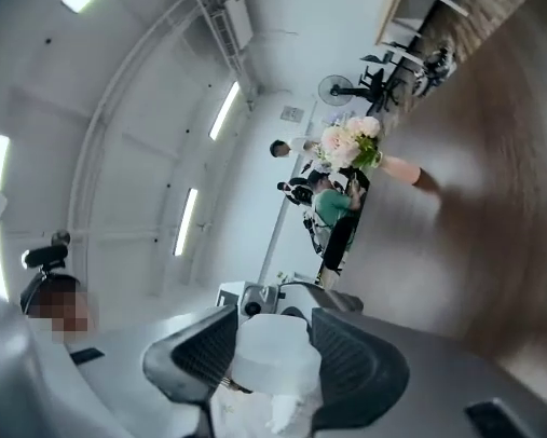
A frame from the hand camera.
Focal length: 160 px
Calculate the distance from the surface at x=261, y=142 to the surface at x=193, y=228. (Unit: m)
2.51

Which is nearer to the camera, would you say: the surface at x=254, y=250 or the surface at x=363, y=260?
surface at x=363, y=260

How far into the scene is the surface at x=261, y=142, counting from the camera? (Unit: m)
3.68

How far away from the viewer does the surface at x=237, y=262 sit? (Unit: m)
3.81

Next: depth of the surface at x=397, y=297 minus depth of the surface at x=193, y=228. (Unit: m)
-3.17

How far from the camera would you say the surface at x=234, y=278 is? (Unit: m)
3.84

